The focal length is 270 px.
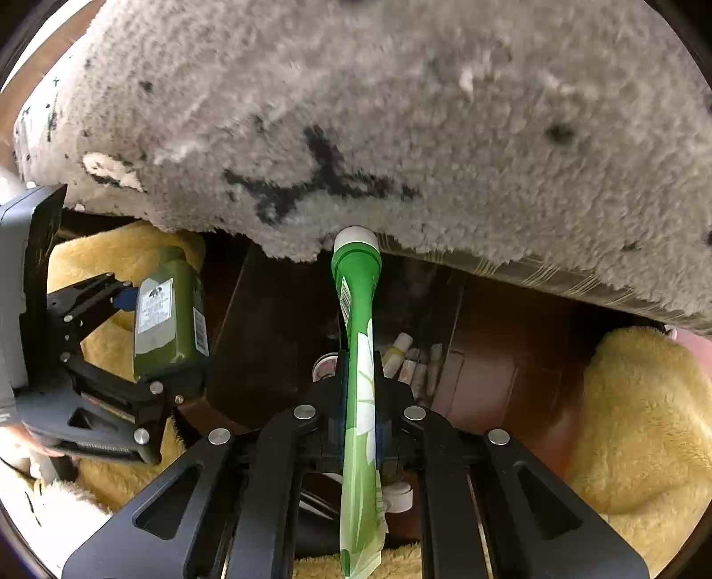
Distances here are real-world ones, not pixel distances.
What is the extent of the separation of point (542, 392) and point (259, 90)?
0.450m

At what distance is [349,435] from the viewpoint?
0.071 m

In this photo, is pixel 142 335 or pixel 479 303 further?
pixel 479 303

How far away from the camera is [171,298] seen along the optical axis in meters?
0.135

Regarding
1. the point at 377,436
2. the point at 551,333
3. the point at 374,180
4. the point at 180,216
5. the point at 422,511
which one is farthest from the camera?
the point at 551,333

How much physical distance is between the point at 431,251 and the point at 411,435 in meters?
0.092

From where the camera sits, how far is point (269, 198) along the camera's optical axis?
130 mm

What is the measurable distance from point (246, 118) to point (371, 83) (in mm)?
52

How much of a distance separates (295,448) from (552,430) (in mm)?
428

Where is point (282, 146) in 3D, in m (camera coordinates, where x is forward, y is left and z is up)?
(0.095, 0.028, 0.058)

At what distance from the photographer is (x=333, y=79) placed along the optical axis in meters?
0.062

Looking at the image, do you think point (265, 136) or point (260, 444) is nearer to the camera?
point (260, 444)

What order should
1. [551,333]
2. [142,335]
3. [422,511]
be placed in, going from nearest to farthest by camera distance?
[422,511] < [142,335] < [551,333]

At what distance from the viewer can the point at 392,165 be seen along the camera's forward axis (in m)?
0.090

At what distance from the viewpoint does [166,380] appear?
0.106 meters

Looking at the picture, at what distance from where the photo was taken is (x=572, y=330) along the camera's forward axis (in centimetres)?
31.8

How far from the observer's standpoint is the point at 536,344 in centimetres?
33.0

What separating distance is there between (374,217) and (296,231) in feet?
0.152

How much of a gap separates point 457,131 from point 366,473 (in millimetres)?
99

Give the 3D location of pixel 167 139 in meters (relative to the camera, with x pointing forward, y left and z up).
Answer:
(0.098, 0.095, 0.078)

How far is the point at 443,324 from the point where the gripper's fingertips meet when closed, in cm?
9.1

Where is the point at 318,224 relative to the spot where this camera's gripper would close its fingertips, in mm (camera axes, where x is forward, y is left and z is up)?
(9, 20, 72)

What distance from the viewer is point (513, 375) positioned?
0.331 m

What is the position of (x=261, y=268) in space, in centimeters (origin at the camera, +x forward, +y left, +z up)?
(25.0, 8.9, 2.4)

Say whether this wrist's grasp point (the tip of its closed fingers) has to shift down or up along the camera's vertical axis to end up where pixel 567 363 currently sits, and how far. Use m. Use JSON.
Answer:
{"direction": "down", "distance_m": 0.070}

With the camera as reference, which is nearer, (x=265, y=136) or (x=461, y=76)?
(x=461, y=76)

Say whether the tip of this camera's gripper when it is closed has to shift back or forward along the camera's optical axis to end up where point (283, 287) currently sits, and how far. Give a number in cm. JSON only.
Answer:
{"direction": "forward", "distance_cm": 12.1}
